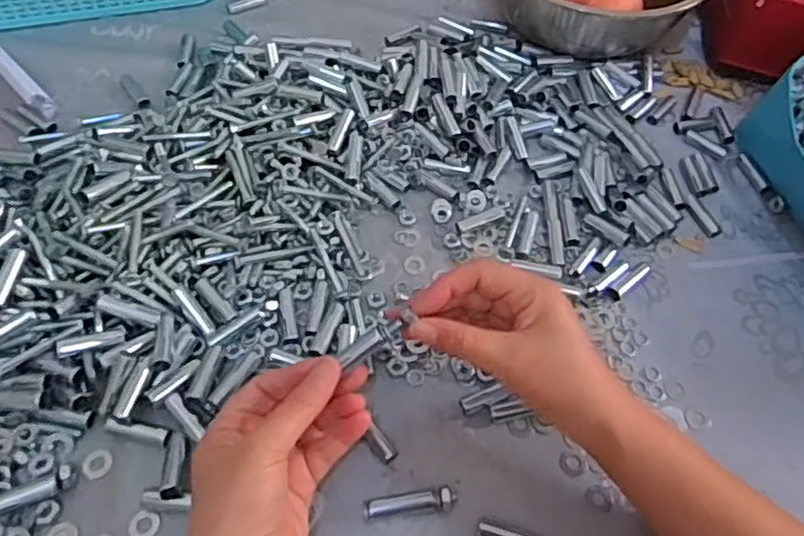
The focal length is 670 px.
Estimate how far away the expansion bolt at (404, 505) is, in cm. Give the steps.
Edges: (363, 512), (457, 497)
Actual size ≈ 5.6 cm
Size in pixels = sqrt((457 - 363)^2 + (512 - 497)^2) = 95 px
Depth = focal length * actual size / size in pixels = 670 * 5.6 / 95 = 39.5 cm
